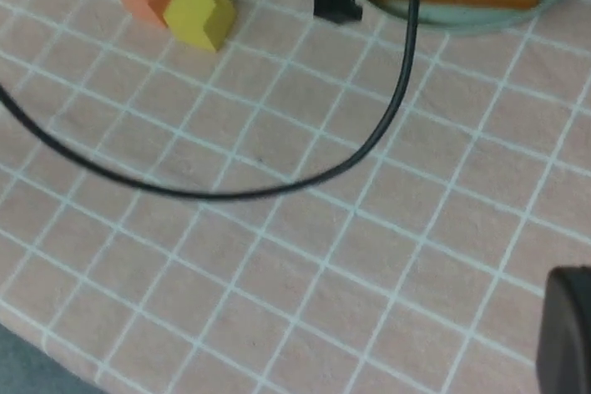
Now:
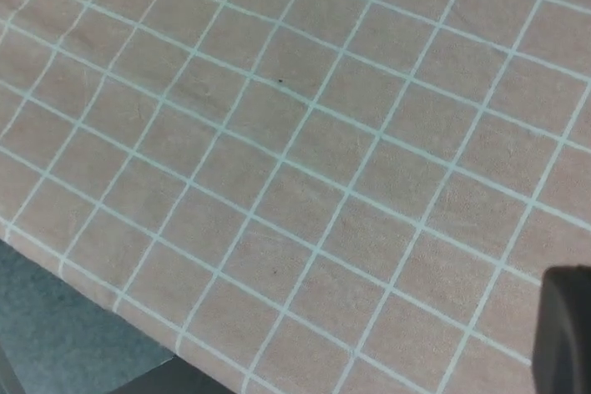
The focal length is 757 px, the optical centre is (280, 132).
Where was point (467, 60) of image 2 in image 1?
[435, 141]
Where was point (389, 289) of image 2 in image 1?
[364, 358]
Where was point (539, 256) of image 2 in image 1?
[506, 325]
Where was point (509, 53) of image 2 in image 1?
[474, 135]
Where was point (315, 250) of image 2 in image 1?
[293, 321]
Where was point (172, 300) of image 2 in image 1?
[153, 372]
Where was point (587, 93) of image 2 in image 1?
[547, 171]
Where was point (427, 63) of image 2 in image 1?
[398, 144]
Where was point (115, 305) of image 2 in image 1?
[97, 377]
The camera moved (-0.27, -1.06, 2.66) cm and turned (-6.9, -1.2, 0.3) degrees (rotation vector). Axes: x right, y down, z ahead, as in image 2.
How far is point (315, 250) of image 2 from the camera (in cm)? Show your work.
Same point in image 1: (293, 321)
Lens distortion: small
With the camera's turn undone = (293, 321) rotated by (6.9, 1.2, -0.3) degrees = (309, 227)
Parallax in y = 227 - 250 = -23 px
Pixels from centre = 227 - 132 = 95 px
Depth = (focal length * move down - pixels from centre * move ahead) / parallax = (757 * (-1.06) - 95 * 2.66) / (-23) = (-802.42 - 252.7) / (-23) = -1055.12 / (-23) = 45.9 cm
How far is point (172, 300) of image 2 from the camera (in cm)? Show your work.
Same point in image 1: (153, 372)
Lens distortion: small
With the camera's turn undone = (153, 372) rotated by (6.9, 1.2, -0.3) degrees = (174, 275)
Parallax in y = 275 - 300 = -25 px
Pixels from centre = 275 - 132 = 143 px
Depth = (focal length * move down - pixels from centre * move ahead) / parallax = (757 * (-1.06) - 143 * 2.66) / (-25) = (-802.42 - 380.38) / (-25) = -1182.8 / (-25) = 47.3 cm
